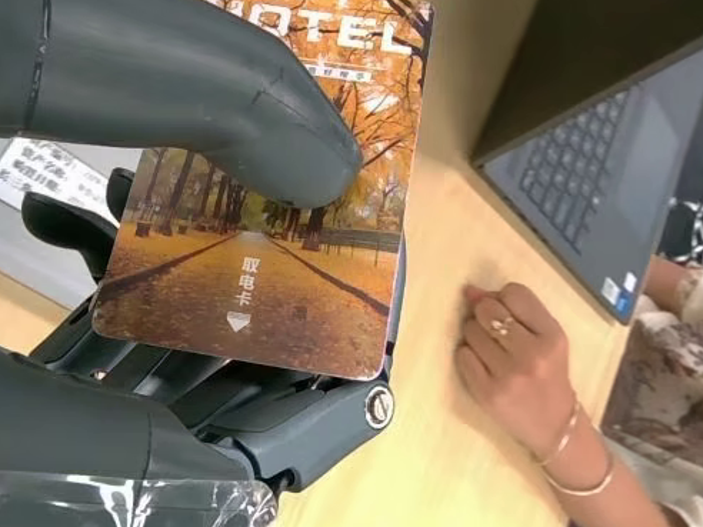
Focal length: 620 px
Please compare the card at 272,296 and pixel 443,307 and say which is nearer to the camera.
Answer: card at 272,296
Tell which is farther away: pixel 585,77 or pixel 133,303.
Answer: pixel 585,77
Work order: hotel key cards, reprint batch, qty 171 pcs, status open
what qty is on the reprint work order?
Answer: 171 pcs
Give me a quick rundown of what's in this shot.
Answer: A dark grey robotic hand is holding a hotel card printed with an autumn tree-lined path. Behind it is a light wood table with an open laptop and a person's fist resting on it. Part of a white label with printed text shows at the left.
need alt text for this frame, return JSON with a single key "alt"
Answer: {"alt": "Robotic hand holding a hotel card with an autumn scene above a wooden table, with a person's hand and a laptop nearby"}
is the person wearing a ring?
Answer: Yes, on one finger.
